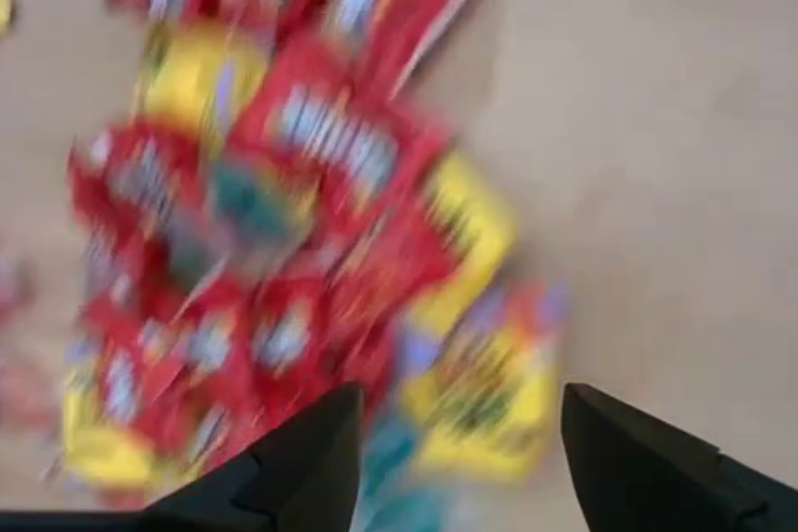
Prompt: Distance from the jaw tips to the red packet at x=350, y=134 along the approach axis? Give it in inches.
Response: about 5.7 in

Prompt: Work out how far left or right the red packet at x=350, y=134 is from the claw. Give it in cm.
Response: 3.8 cm to the left

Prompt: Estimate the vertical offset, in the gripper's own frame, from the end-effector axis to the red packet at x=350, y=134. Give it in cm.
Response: 4.3 cm up

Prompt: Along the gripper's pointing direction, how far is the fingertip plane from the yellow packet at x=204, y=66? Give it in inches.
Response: about 7.3 in

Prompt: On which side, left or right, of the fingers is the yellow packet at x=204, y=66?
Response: left

